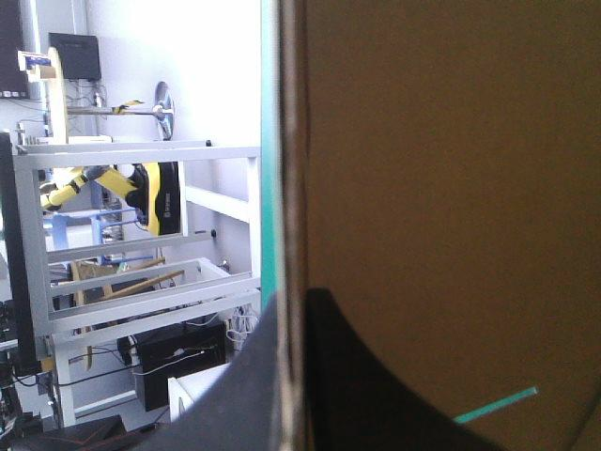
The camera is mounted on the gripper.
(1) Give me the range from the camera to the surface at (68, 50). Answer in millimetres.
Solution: about 4466 mm
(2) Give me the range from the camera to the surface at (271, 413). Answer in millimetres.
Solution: about 67 mm
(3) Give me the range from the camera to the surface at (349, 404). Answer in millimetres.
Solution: about 69 mm
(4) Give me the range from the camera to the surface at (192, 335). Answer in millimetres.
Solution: about 2443 mm
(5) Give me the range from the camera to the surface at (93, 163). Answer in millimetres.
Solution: about 1532 mm
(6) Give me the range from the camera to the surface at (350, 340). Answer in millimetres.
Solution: about 90 mm
